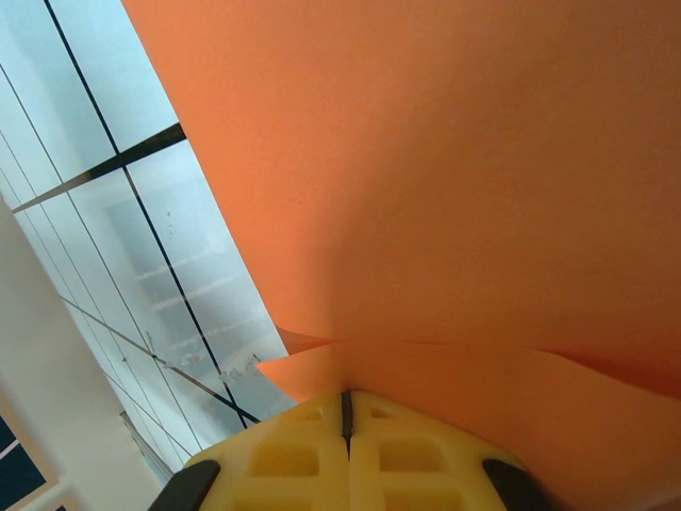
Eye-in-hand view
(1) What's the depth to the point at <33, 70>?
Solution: 0.16 m
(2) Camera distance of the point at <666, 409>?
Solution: 0.05 m
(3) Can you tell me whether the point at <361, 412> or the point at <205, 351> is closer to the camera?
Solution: the point at <361, 412>
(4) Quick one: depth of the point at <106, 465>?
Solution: 0.61 m
